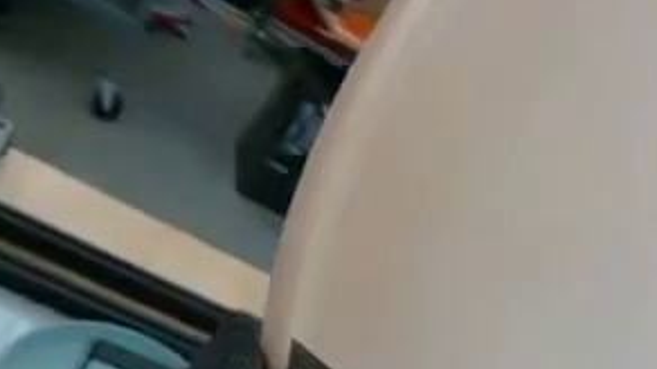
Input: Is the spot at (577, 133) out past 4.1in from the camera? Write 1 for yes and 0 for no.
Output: 1
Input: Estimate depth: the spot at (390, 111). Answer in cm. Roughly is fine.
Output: 11cm from the camera.
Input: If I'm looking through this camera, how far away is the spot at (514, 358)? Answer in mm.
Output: Maybe 134mm.
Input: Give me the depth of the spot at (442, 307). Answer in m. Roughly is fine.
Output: Approximately 0.13m.
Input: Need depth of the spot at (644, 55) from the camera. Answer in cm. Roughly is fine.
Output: Depth: 13cm.
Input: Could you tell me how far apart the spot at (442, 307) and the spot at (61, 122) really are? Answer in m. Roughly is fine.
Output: roughly 2.50m
